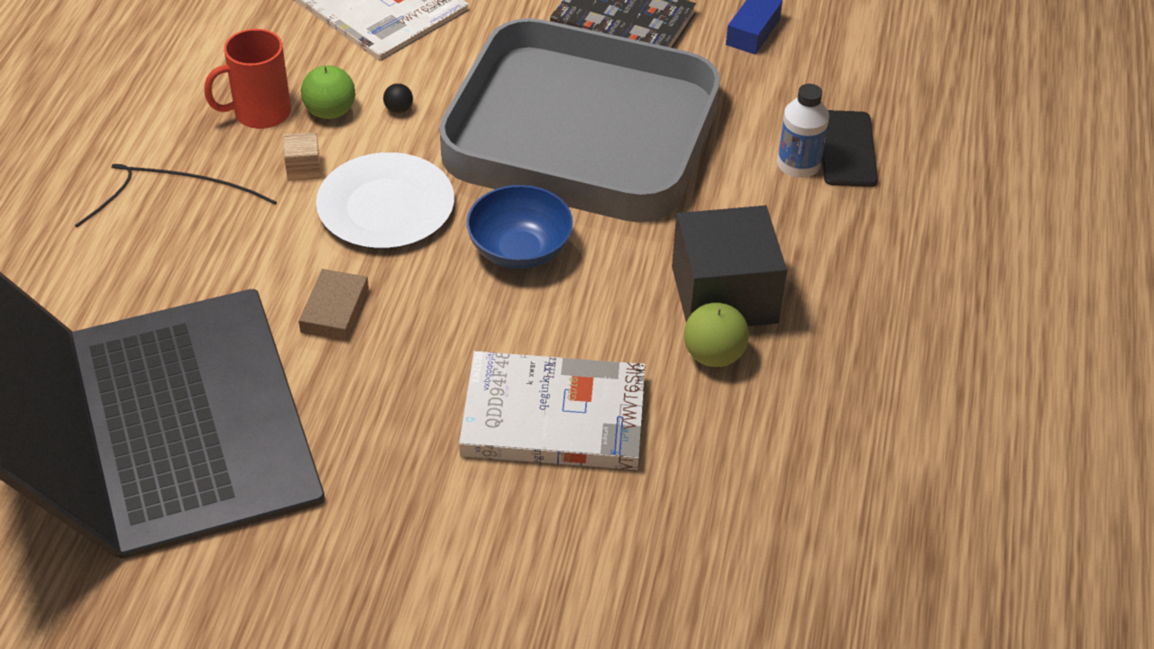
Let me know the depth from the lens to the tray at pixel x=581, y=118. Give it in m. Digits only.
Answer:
2.22
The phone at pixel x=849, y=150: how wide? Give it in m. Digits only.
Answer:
0.06
